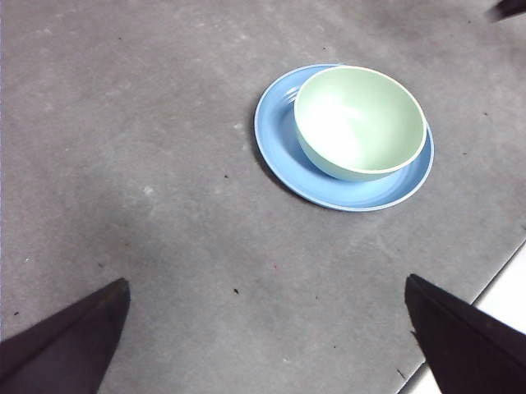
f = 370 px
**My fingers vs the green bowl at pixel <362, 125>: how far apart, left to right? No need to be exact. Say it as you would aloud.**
right by one hundred eight millimetres

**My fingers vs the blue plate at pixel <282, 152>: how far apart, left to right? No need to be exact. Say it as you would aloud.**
right by fourteen millimetres

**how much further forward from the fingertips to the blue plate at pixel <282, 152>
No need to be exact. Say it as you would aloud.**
three hundred two millimetres

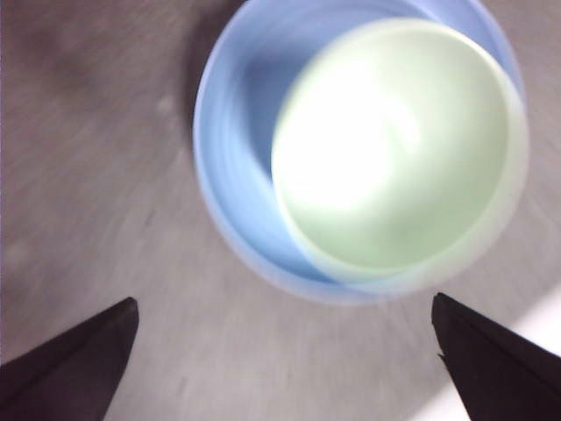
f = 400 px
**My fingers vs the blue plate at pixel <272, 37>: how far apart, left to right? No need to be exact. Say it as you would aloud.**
left by ten millimetres

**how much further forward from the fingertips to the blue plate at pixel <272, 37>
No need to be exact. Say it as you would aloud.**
one hundred forty-four millimetres

